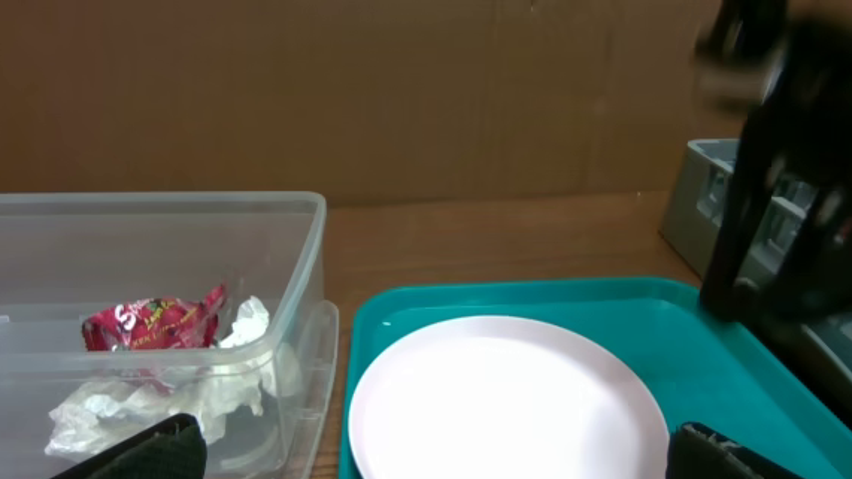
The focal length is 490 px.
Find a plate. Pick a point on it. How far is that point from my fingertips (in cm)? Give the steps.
Where the fingertips would meet: pixel (433, 441), depth ~ 9.5 cm
Plate: pixel (508, 433), depth ~ 29.5 cm
Forward = object depth - fingertip depth = 29.5 - 9.5 = 20.0 cm
Right of the fingertips ~ 4.3 cm
Down from the fingertips ~ 6.6 cm
Total distance = sqrt(forward**2 + right**2 + down**2) = sqrt(20.0**2 + 4.3**2 + 6.6**2) = 21.5 cm
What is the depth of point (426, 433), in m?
0.293
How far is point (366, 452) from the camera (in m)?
0.268
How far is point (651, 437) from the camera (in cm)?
28.7
